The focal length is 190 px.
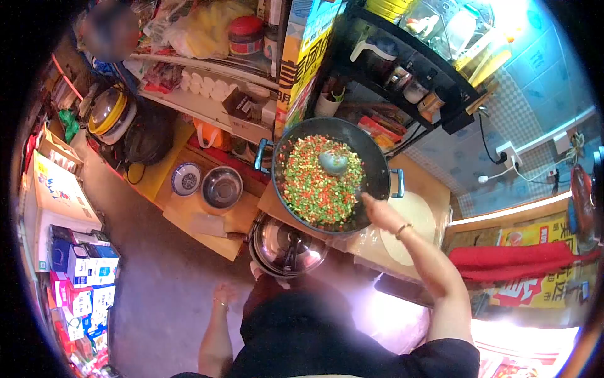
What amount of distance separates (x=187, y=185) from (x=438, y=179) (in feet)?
4.26

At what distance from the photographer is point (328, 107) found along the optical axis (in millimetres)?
711

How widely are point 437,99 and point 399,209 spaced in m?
0.50

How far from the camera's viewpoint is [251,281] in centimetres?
124.4

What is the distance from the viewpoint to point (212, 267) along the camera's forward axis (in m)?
1.16

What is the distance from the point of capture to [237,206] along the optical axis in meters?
0.87

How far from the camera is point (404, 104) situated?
0.53 meters

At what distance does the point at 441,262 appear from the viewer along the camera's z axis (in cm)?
30.5

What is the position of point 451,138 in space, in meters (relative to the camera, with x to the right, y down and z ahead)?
(0.632, -0.268, 0.687)

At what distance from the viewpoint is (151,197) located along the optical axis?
76.4 cm

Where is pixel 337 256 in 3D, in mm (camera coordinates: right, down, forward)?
(170, 404, 1281)

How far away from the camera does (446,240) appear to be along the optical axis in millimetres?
1035

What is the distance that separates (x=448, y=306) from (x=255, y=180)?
2.944ft

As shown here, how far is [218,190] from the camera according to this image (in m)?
0.83

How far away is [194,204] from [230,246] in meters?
0.28

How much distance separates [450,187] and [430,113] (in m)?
0.65

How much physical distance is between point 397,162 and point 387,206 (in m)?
0.54

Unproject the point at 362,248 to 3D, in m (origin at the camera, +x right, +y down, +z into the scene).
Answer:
(0.195, 0.203, 0.729)
